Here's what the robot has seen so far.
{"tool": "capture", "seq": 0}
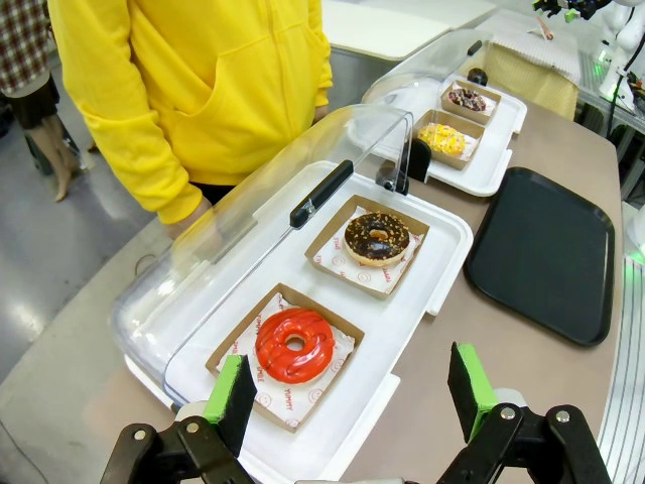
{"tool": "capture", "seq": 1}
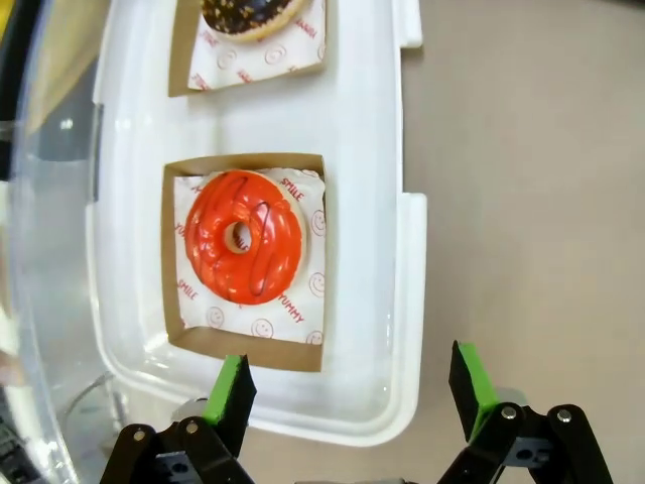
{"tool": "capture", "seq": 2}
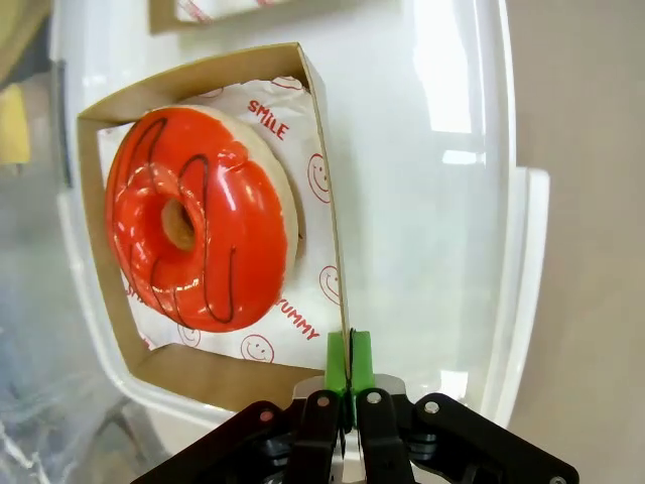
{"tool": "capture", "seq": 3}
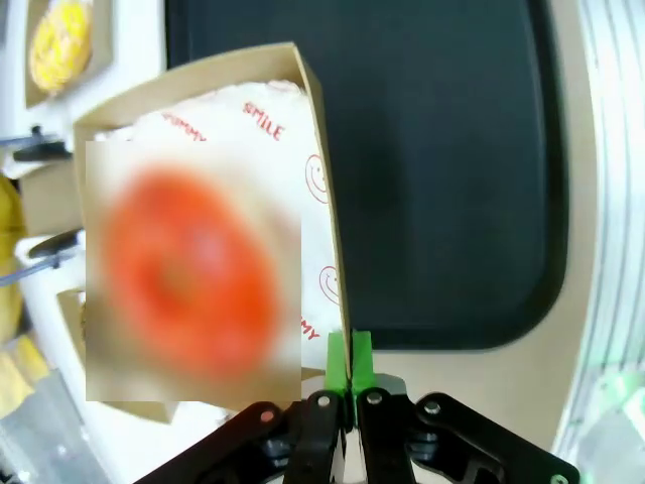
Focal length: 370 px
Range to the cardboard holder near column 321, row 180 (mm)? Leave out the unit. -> 133
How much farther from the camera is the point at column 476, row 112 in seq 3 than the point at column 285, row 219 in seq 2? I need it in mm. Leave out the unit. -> 73
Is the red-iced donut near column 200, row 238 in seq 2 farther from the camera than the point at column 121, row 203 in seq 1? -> no
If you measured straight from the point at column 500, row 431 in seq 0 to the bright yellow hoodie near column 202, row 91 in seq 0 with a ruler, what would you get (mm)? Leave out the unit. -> 531
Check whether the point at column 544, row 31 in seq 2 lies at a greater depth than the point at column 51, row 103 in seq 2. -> no
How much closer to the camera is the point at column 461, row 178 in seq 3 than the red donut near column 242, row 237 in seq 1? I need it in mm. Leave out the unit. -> 36
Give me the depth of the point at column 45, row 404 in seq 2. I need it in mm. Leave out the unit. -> 227
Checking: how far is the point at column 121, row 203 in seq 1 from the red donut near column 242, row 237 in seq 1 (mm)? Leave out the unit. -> 154
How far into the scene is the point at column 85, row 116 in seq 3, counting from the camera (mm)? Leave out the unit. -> 141
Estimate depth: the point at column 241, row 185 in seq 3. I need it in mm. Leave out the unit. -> 139
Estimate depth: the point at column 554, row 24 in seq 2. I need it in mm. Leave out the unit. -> 133
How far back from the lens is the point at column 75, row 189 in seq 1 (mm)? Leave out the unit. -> 283
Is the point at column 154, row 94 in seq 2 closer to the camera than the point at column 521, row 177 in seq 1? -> yes
